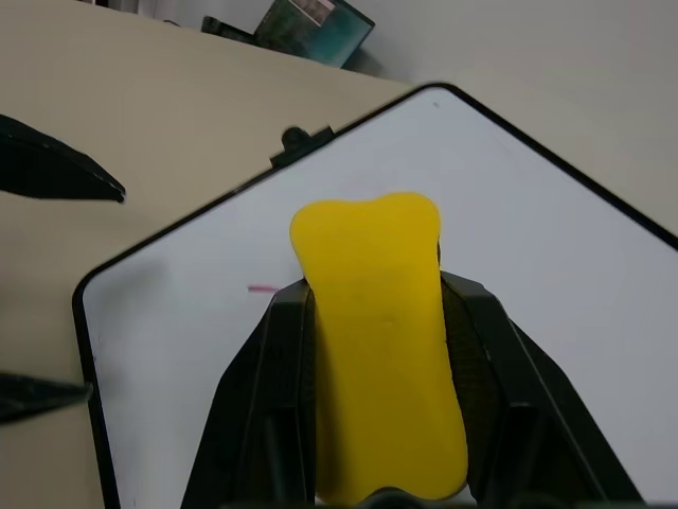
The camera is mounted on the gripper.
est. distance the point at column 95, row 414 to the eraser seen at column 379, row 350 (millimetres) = 123
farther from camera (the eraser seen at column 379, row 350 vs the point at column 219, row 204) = point at column 219, row 204
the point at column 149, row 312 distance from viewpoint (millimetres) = 171
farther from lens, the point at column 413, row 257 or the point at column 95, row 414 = point at column 95, row 414
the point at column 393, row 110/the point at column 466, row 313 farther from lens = point at column 393, row 110
